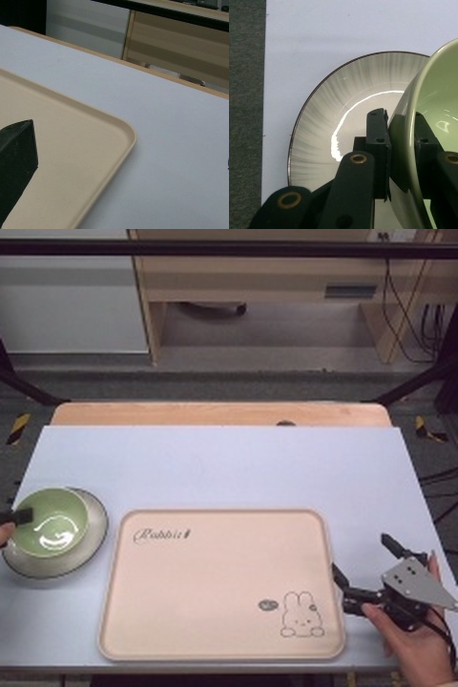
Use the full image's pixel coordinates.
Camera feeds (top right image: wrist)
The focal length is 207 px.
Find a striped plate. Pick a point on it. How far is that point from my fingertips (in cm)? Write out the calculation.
Where the fingertips would meet: at (391, 126), depth ~ 11.2 cm
Striped plate: at (346, 100), depth ~ 16.6 cm
Forward = object depth - fingertip depth = 16.6 - 11.2 = 5.4 cm
Right of the fingertips ~ -3.0 cm
Down from the fingertips ~ -1.7 cm
Distance = sqrt(forward**2 + right**2 + down**2) = sqrt(5.4**2 + (-3.0)**2 + (-1.7)**2) = 6.4 cm
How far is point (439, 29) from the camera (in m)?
0.246
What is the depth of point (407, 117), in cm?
7.6
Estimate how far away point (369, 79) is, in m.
0.175
